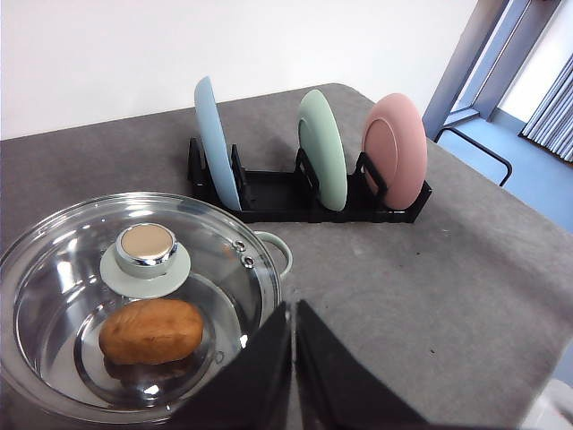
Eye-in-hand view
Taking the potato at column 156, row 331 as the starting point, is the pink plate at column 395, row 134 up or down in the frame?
up

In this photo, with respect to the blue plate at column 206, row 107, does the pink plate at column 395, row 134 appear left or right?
right

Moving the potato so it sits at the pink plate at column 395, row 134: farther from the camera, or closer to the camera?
farther

